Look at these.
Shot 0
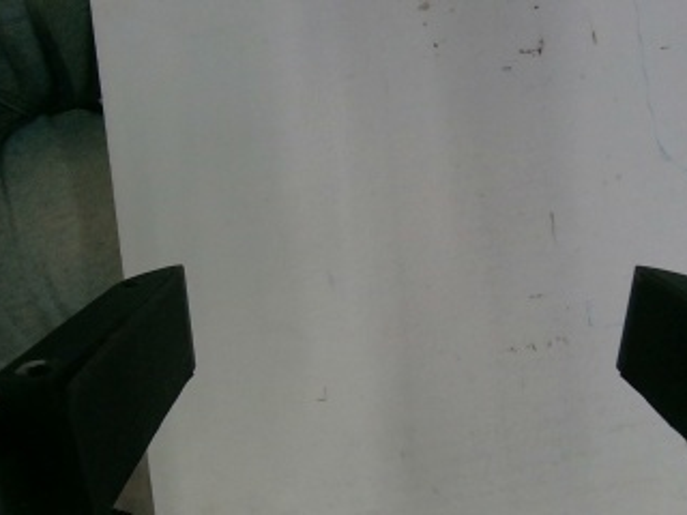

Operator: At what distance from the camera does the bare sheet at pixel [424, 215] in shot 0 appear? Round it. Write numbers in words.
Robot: Twenty-five centimetres
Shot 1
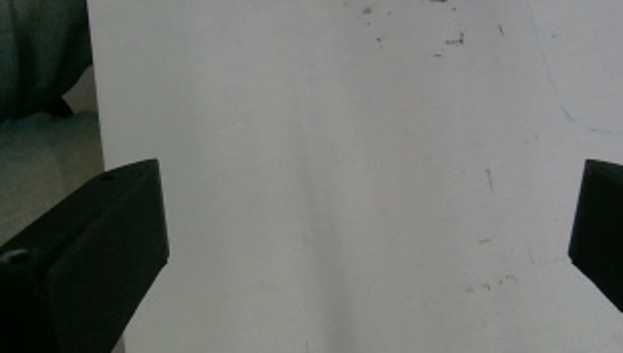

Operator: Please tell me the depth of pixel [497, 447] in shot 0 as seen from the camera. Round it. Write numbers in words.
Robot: Twenty-five centimetres
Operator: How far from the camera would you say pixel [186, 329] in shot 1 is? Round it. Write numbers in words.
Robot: Twenty-six centimetres
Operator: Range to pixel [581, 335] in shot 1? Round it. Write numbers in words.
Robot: Twenty-seven centimetres
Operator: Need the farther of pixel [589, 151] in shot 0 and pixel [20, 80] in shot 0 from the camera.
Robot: Pixel [20, 80] in shot 0
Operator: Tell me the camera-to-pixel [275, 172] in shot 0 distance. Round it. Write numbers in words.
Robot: Twenty-six centimetres
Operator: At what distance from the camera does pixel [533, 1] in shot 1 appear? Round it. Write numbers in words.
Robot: Thirty centimetres
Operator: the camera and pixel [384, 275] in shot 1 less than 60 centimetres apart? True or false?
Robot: True
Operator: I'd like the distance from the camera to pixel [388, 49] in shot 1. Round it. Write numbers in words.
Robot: Twenty-nine centimetres
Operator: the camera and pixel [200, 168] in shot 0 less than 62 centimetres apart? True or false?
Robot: True
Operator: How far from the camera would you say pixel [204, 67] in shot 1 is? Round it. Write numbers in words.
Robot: Twenty-nine centimetres
